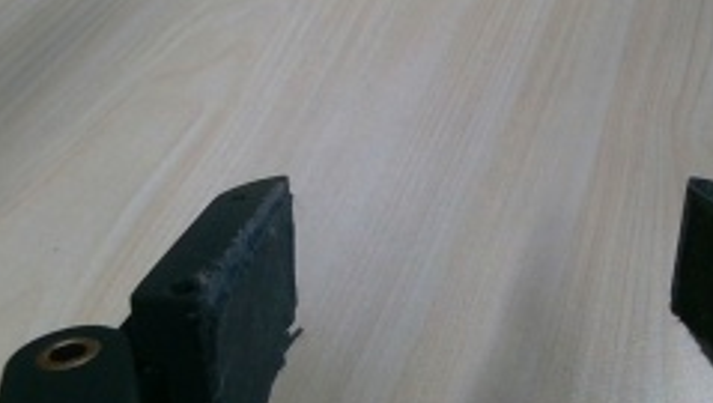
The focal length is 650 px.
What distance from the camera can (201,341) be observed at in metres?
0.073

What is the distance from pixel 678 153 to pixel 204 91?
0.507ft

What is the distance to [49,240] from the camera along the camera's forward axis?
0.194 m

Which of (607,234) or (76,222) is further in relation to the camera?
(76,222)

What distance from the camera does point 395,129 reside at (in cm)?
20.5

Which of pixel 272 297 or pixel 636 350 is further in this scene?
pixel 636 350

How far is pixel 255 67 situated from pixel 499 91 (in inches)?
3.32

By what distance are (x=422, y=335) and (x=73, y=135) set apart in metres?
0.131

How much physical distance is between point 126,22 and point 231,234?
191 millimetres

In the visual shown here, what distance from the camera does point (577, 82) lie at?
0.209 meters

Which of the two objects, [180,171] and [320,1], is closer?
[180,171]

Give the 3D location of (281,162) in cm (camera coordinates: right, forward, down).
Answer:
(-2.2, 20.2, -1.2)

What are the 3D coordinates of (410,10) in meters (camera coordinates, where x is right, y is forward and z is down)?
(0.020, 0.238, -0.071)

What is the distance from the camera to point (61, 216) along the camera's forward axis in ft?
0.653

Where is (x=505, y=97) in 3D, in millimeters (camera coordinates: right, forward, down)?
(49, 208, -34)

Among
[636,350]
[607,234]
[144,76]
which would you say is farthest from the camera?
[144,76]

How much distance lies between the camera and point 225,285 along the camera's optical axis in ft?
0.250

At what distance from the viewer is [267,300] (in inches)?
3.56

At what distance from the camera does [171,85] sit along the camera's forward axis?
22.7cm

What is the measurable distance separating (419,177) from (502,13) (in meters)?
0.081

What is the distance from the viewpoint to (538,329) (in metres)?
0.160

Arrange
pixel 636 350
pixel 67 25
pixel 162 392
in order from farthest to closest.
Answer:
pixel 67 25 → pixel 636 350 → pixel 162 392
